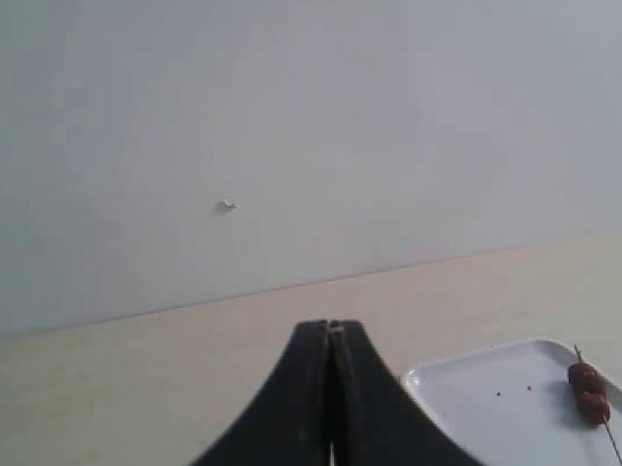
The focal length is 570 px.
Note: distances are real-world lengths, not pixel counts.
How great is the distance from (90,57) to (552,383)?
54.6cm

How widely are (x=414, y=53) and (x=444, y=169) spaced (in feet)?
0.521

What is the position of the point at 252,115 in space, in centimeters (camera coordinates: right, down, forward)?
(-6.5, -13.1, 62.8)

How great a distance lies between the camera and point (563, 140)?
2.560 ft

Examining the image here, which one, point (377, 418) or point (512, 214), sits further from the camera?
point (512, 214)

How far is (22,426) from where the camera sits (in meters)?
0.514

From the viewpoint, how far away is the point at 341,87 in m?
0.647

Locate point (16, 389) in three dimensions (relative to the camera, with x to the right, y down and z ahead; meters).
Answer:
(-0.279, 0.148, 0.558)

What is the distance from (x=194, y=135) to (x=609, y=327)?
0.509m

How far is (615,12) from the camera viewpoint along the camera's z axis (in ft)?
2.362

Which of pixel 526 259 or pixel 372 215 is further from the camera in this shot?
pixel 526 259

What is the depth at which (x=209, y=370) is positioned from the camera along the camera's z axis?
580 mm

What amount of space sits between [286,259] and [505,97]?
0.349 m

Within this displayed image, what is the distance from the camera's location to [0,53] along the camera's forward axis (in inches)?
20.92

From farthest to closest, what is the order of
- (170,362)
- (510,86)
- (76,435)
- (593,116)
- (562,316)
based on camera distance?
1. (593,116)
2. (510,86)
3. (562,316)
4. (170,362)
5. (76,435)

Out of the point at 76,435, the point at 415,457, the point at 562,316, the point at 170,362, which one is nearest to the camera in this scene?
the point at 415,457

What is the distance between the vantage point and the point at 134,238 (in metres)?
0.641

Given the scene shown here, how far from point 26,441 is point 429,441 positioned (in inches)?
20.26

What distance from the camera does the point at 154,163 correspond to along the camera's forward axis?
0.616 metres

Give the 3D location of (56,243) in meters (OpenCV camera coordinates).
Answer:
(-0.270, 0.011, 0.616)

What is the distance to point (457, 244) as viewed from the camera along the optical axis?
2.606ft

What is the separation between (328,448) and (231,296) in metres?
0.617

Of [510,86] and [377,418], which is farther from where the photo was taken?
[510,86]
